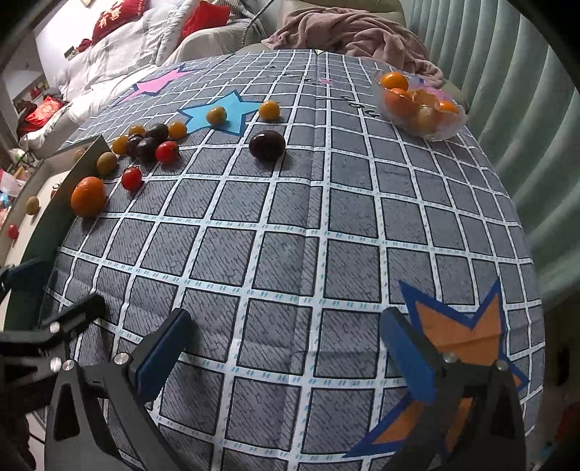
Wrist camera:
**Question:** Give the depth of point (235, 59) relative to the camera. Tell me briefly.
**Answer:** Depth: 14.7 inches.

**Question:** Tell me how far it is between point (157, 303) and point (195, 310). Tell me briefly.
**Answer:** Looks like 1.0 inches.

**Question:** Depth estimate for point (239, 325), please. Tell me briefly.
**Answer:** 4.3 inches.

**Question:** Compare the depth of point (189, 392) and point (157, 303). Which is farther? Tell me briefly.
**Answer:** Point (157, 303), by depth.

**Question:** What depth would a depth sensor at the camera report for point (195, 310)? Tell me briefly.
**Answer:** About 4.4 inches from the camera.

**Question:** Guess how far point (342, 281) is from the lens. Tell me briefly.
**Answer:** 4.7 inches from the camera.

**Question:** distance camera point (170, 421)
Tell me briefly.
**Answer:** 3.1 inches.

